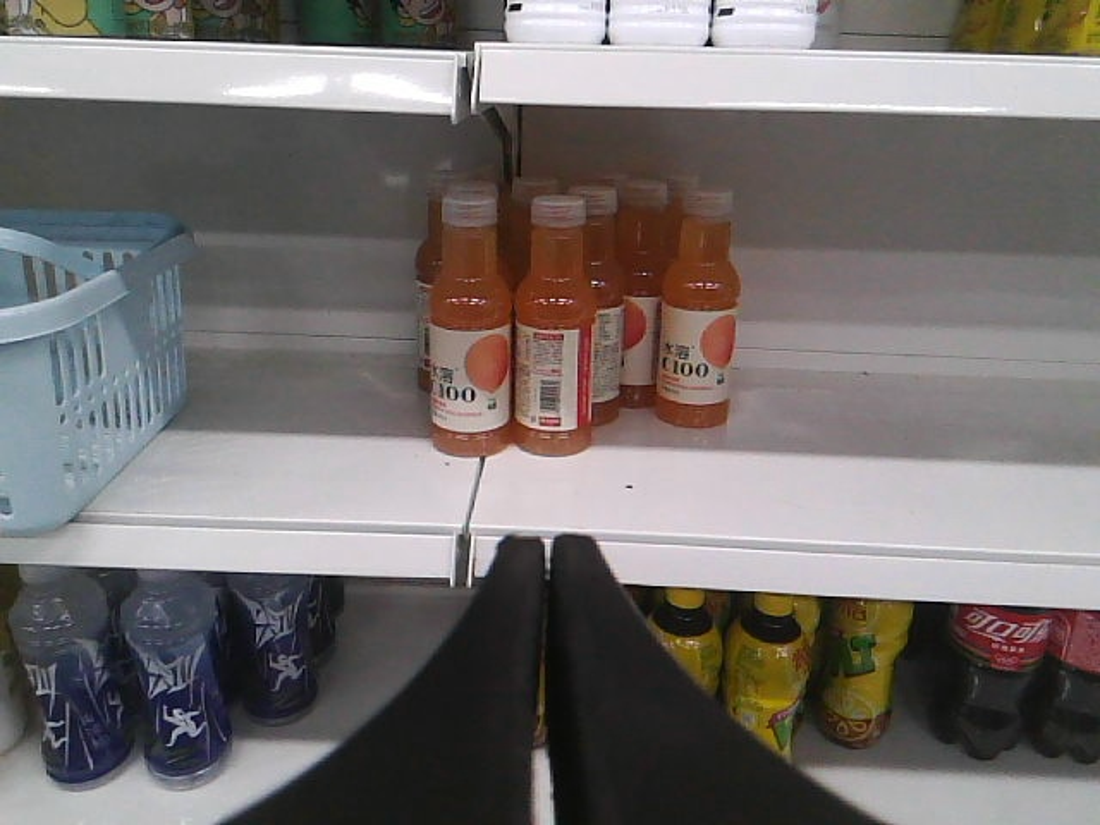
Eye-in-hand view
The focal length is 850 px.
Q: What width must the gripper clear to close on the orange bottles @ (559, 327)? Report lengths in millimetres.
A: 59 mm.
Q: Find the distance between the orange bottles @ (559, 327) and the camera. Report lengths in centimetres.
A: 62.7 cm.
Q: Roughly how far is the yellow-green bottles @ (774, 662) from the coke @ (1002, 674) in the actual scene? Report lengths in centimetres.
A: 23.2 cm.
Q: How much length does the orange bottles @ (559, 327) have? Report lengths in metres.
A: 0.200 m.
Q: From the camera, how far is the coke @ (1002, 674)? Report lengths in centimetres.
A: 73.6 cm.
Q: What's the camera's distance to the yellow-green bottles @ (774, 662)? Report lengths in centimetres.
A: 66.1 cm.
